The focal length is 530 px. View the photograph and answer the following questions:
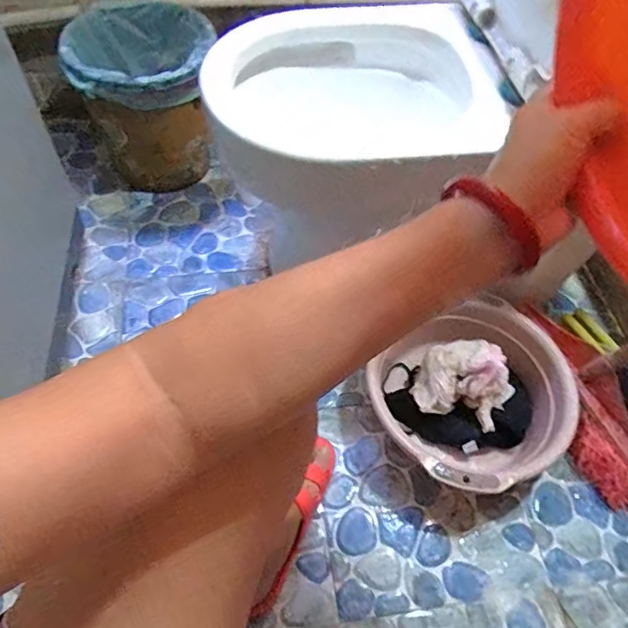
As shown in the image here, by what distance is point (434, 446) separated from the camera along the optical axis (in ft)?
2.65

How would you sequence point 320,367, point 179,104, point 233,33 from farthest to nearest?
point 179,104, point 233,33, point 320,367

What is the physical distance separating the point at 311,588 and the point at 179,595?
1.217 ft

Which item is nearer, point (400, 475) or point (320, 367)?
point (320, 367)

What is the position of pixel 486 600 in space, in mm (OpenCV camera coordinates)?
(231, 384, 703)

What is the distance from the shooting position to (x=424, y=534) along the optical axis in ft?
2.44

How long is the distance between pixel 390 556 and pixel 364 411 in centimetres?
21.6

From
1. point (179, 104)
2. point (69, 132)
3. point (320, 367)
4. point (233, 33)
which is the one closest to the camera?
point (320, 367)

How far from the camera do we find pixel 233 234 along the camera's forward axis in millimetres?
1033

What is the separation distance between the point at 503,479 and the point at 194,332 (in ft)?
1.81

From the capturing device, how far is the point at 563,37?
327mm

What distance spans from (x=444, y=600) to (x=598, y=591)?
0.711 feet

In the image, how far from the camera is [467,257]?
305 millimetres

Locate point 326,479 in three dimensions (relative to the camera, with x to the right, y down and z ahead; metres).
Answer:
(0.017, 0.236, 0.749)

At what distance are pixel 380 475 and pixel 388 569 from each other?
128 millimetres

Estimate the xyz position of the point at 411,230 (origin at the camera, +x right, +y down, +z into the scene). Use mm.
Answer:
(56, -48, 305)

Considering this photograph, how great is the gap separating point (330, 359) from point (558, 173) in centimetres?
17.1

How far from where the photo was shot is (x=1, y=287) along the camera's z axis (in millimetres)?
603

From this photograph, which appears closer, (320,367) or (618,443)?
(320,367)

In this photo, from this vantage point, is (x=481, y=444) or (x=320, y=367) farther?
(x=481, y=444)

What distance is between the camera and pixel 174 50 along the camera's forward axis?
1.07 meters

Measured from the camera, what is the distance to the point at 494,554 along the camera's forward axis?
73.5cm

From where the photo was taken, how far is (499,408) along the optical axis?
0.78 metres
